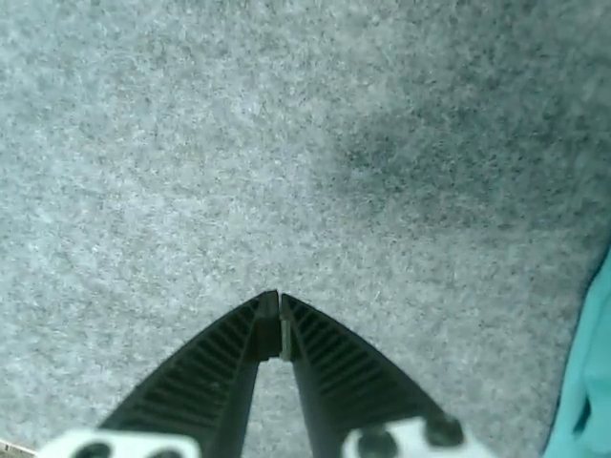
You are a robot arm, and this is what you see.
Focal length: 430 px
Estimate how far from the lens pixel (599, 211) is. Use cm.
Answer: 16.8
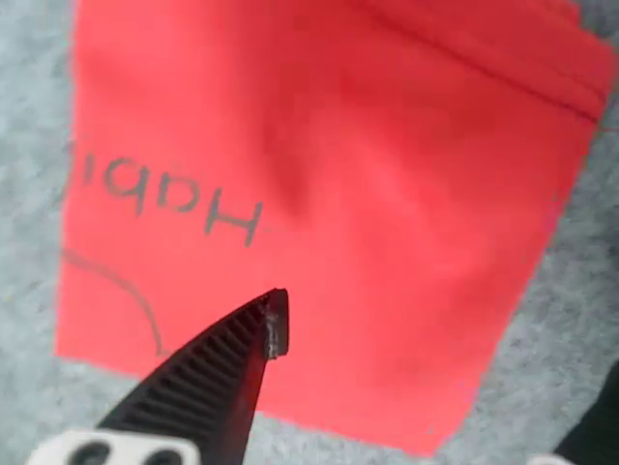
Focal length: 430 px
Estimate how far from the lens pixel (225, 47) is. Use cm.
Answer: 13.5
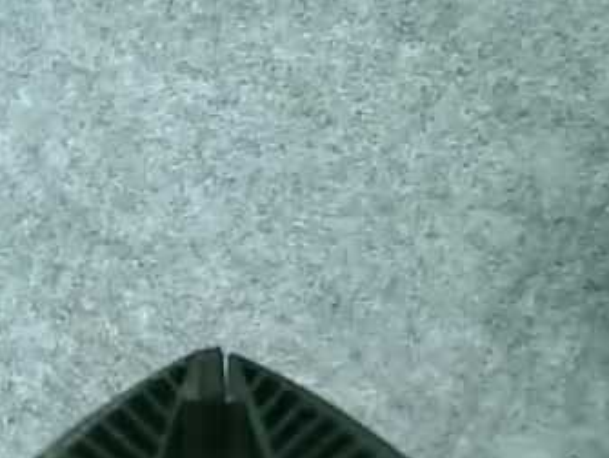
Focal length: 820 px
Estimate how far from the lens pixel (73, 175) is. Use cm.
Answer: 27.5
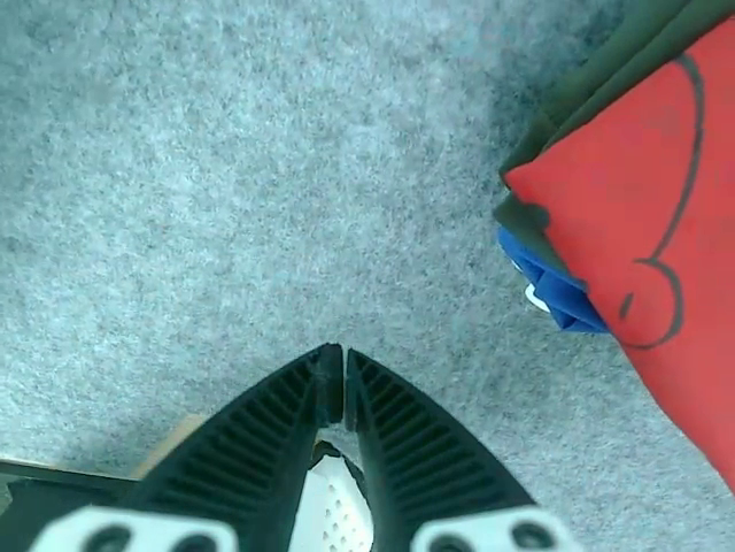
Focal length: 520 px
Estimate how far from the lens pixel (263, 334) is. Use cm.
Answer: 23.1
